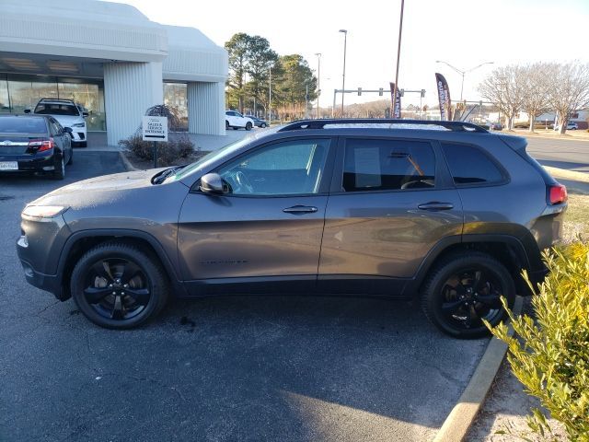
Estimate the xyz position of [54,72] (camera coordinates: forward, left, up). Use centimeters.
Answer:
(2472, 1262, 782)

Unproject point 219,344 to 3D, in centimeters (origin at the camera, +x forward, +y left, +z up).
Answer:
(374, 60, -99)

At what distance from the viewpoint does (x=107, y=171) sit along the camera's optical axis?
41.6ft

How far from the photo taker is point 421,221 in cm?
370

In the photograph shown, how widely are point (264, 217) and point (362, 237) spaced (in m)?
0.78

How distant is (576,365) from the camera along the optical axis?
1.91 metres

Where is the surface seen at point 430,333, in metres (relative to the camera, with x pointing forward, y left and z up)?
(4.05, -1.17, -0.97)

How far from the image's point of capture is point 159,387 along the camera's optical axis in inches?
125

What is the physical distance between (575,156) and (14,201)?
2564 cm

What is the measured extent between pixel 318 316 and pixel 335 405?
1300 millimetres

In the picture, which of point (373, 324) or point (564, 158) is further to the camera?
point (564, 158)

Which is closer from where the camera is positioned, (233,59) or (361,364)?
(361,364)

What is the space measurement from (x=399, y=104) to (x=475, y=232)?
27120 millimetres

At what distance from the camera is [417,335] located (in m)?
4.02

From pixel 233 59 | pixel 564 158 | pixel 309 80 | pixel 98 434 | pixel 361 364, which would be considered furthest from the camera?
pixel 309 80

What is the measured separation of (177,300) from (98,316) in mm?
800

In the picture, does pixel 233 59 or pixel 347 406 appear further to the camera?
pixel 233 59

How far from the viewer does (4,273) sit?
16.9ft

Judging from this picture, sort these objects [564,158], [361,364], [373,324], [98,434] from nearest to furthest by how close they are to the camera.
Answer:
[98,434] < [361,364] < [373,324] < [564,158]

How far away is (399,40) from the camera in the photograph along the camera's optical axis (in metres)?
26.5

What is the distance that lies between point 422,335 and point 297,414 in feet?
5.05

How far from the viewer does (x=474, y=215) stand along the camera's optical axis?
3.72m

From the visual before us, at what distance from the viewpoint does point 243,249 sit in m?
3.72
